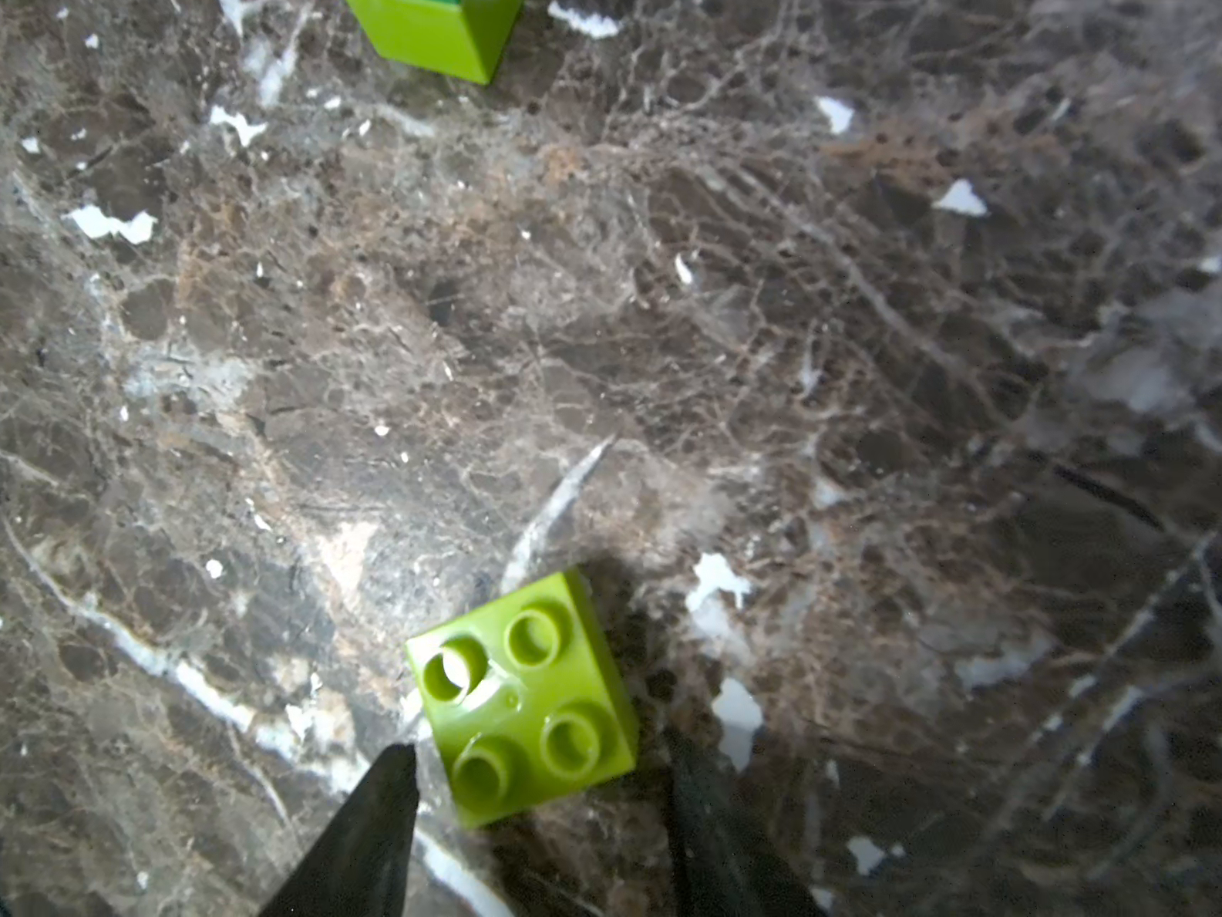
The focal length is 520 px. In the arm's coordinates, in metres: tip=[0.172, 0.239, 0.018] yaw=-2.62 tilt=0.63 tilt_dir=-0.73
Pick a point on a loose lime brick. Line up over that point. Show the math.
Loose lime brick: at (518, 698)
Where the gripper would land: (540, 763)
Offset right in the image ≈ -0.002 m
Offset up in the image ≈ 0.013 m
Image right, in the arm's axes = (cos(yaw), sin(yaw)) = (cos(-2.62), sin(-2.62)) = (-0.867, -0.498)
Image up, in the arm's axes = (-sin(yaw), cos(yaw)) = (0.498, -0.867)
Move = offset right · image right + offset up · image up = -0.002 · (-0.867, -0.498) + 0.013 · (0.498, -0.867) = (0.008, -0.010) m
Goal = tip + move = (0.172, 0.239) + (0.008, -0.010) = (0.180, 0.229) m
Distance to move = √(0.008² + (-0.010)²) = 0.013 m
Lined up to begin with (within 0.02 m)? 0.013 < 0.02, so yes
